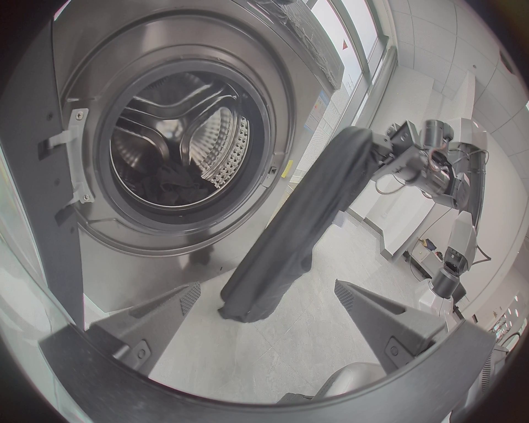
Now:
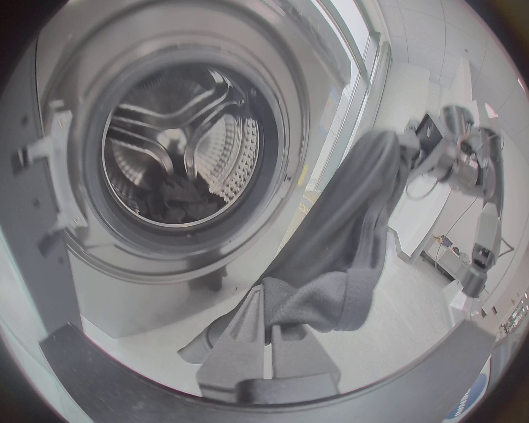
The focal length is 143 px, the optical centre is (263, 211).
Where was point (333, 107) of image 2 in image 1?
[320, 109]
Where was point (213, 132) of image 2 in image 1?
[209, 121]
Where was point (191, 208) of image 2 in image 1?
[184, 192]
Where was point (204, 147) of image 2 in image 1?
[199, 135]
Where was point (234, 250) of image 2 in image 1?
[221, 231]
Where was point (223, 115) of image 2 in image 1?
[219, 107]
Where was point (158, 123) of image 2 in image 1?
[157, 112]
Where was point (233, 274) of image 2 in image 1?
[219, 253]
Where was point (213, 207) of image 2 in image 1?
[204, 192]
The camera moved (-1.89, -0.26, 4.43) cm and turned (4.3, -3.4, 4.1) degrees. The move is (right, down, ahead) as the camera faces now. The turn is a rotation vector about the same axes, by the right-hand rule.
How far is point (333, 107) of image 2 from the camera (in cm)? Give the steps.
Same point in image 1: (320, 109)
Lens distortion: too large to triangulate
Depth ≈ 28.7 cm
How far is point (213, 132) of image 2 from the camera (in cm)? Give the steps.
Same point in image 1: (209, 121)
Lens distortion: too large to triangulate
Depth ≈ 43.2 cm
